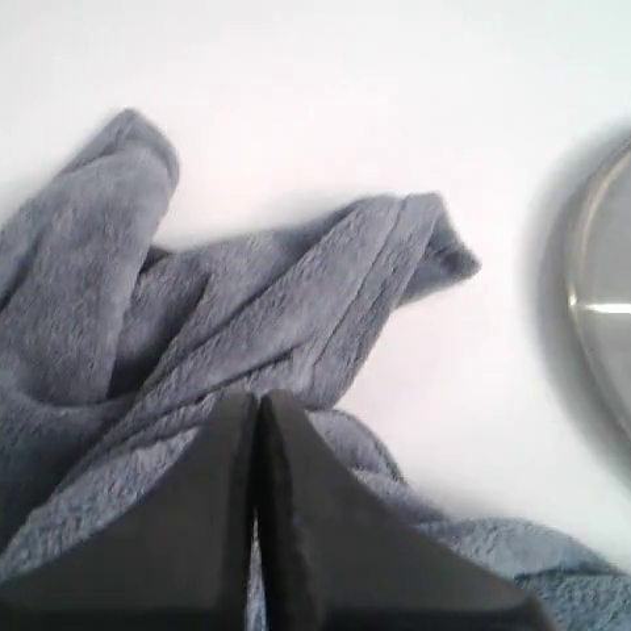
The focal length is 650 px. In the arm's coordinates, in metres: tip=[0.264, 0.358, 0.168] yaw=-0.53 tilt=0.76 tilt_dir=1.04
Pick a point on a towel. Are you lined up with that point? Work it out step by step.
Towel: at (76, 362)
Going straight down, the gripper lands at: (243, 527)
Error right in the picture ≈ -0.076 m
Error up in the picture ≈ 0.067 m
Picture right, in the arm's axes = (cos(yaw), sin(yaw)) = (cos(-0.53), sin(-0.53)) = (0.863, -0.506)
Picture up, in the arm's axes = (-sin(yaw), cos(yaw)) = (0.506, 0.863)
Move = error right · picture right + error up · picture up = -0.076 · (0.863, -0.506) + 0.067 · (0.506, 0.863) = (-0.032, 0.096) m
Target = tip + move = (0.264, 0.358) + (-0.032, 0.096) = (0.232, 0.454) m
Distance to move = √((-0.032)² + 0.096²) = 0.101 m
Lined up (within 0.02 m)? 0.101 ≥ 0.02, so no
